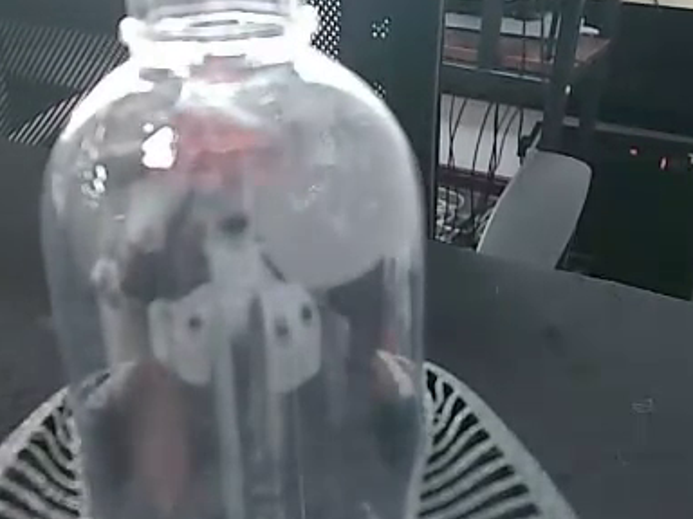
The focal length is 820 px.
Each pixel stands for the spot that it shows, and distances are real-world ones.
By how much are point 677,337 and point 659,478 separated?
0.108 metres

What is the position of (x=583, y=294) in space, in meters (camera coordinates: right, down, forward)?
(0.133, 0.020, 0.471)

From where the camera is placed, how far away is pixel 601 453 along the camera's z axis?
364mm

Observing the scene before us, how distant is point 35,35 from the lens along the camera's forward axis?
0.579 m

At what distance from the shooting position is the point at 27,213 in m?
0.531

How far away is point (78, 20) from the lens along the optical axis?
0.551 m

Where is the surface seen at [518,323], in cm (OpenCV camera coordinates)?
(9.2, 3.4, 44.5)

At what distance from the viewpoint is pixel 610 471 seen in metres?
0.354

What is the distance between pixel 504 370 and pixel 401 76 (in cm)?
19.1

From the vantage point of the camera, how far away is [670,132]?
145.1 centimetres

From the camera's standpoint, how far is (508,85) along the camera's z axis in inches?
46.57

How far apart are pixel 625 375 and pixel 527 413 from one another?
0.061 metres

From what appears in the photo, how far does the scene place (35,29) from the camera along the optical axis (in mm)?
575

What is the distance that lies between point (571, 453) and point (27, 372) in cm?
25.7

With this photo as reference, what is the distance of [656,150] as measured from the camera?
1.395 metres

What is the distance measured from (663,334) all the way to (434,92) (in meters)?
0.187

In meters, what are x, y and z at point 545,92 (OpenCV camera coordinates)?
(0.278, -0.234, 1.157)
